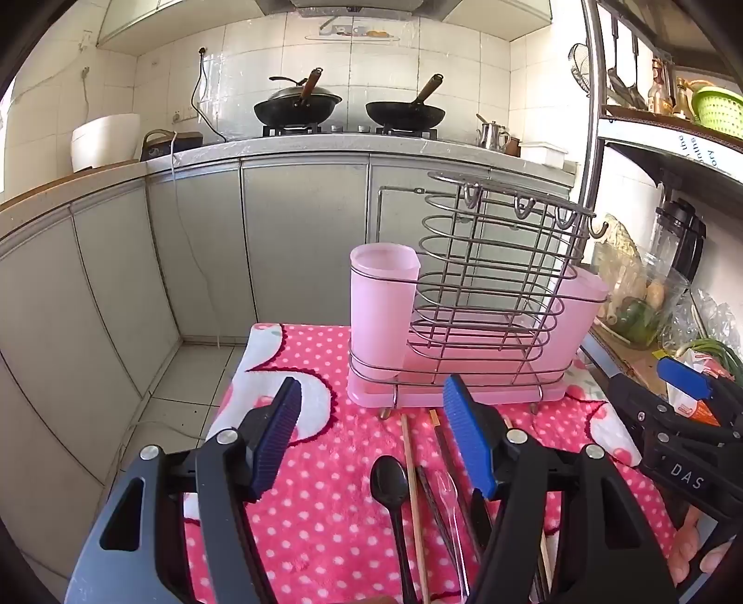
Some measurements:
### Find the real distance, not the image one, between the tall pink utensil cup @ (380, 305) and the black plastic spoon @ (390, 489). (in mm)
about 163 mm

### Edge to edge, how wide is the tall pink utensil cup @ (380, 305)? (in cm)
about 5.4 cm

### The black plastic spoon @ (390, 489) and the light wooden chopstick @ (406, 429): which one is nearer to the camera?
the black plastic spoon

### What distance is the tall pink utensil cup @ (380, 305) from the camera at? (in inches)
about 9.4 in

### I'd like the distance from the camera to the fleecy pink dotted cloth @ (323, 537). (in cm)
about 17.5 cm

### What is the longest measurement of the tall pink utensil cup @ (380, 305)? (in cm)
about 13.7 cm

